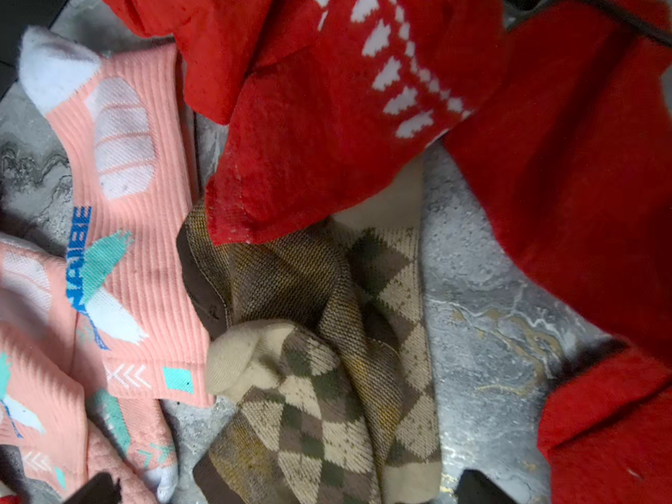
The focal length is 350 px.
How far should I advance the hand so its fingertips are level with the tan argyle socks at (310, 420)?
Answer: 6.2 cm
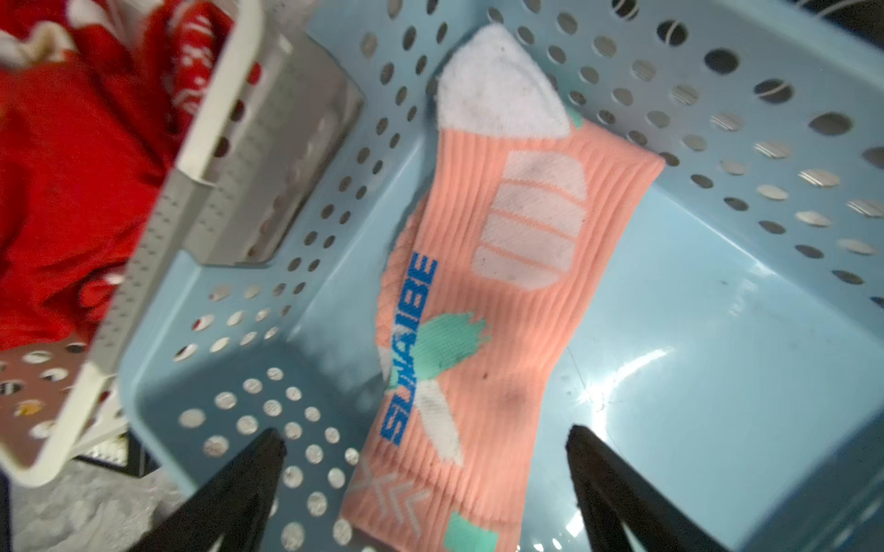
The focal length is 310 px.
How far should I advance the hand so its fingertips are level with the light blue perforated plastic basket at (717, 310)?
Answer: 5.9 cm
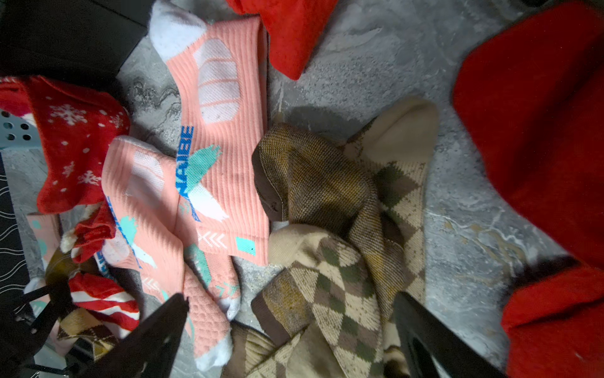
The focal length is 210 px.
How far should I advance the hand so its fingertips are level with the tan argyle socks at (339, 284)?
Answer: 3.9 cm
